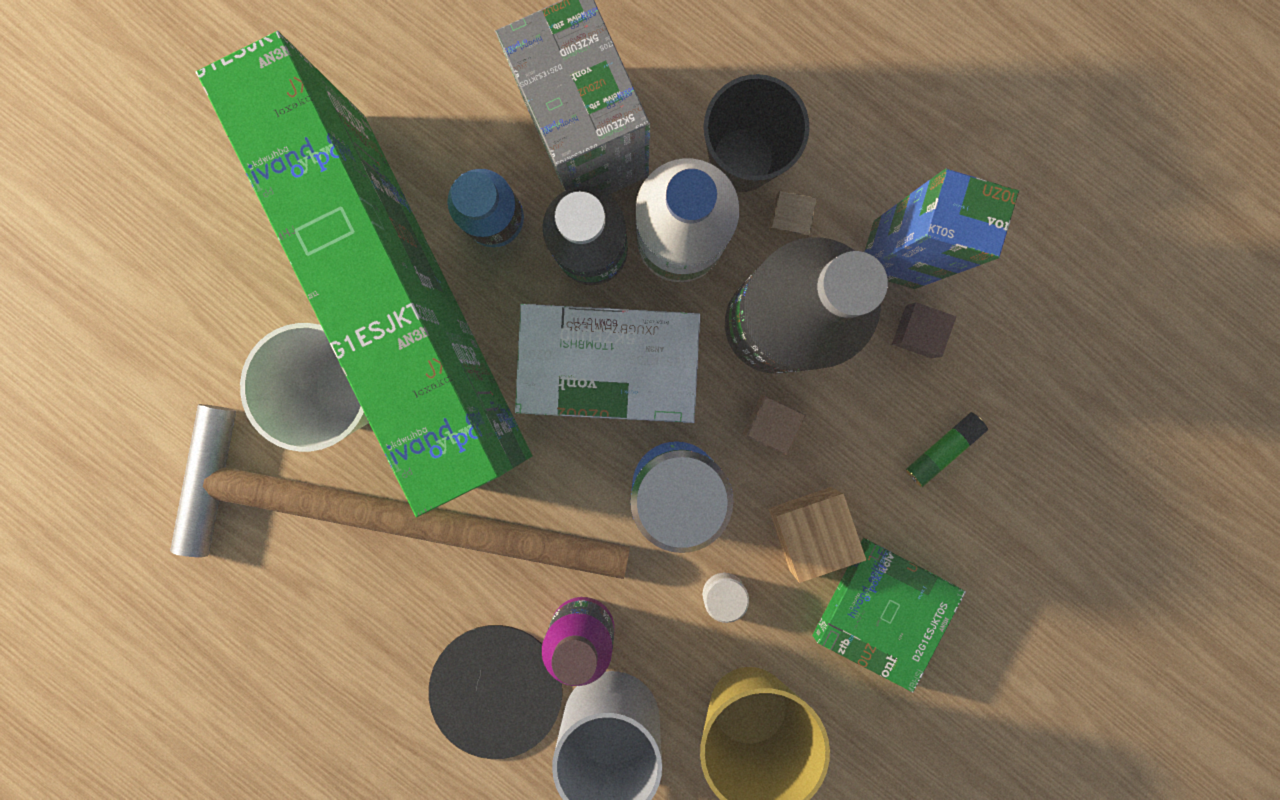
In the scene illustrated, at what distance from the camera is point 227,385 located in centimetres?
79.7

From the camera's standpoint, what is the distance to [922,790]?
2.619 ft

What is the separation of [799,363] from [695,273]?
164 mm

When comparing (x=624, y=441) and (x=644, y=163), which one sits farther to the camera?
(x=624, y=441)

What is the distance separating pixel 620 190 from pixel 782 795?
446mm

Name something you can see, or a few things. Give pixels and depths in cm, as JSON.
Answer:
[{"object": "battery", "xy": [946, 449], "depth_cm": 77.8}, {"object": "box", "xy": [607, 363], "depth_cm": 72.4}]

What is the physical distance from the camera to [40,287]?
31.35 inches

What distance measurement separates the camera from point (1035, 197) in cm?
79.3

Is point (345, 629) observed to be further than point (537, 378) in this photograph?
Yes

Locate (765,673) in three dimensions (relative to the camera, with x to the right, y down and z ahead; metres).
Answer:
(0.092, 0.200, 0.772)

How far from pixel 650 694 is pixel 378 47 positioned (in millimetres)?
526

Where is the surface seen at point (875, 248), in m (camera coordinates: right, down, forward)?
(0.168, -0.108, 0.751)

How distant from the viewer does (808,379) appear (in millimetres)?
795

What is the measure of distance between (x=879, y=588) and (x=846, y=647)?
0.049 meters

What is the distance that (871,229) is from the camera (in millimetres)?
791

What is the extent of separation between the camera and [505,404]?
30.88 inches

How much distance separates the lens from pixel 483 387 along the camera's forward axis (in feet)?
2.352

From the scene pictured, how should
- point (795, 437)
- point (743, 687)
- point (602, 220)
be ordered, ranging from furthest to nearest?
1. point (795, 437)
2. point (743, 687)
3. point (602, 220)
